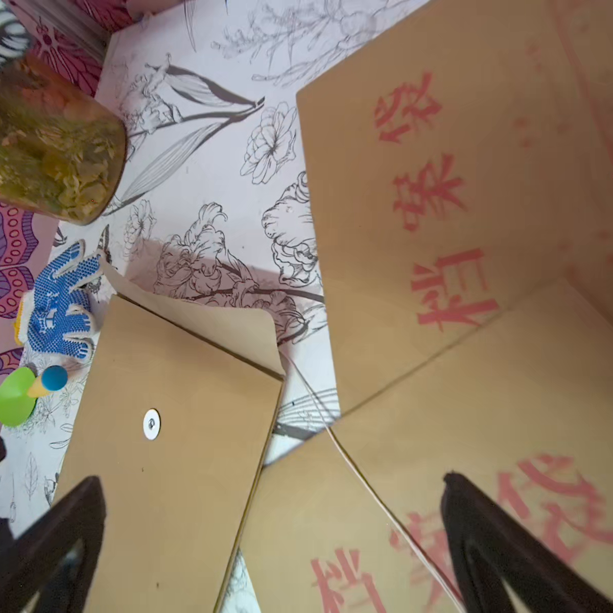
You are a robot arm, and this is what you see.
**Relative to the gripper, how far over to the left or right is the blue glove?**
left by 26.8 cm

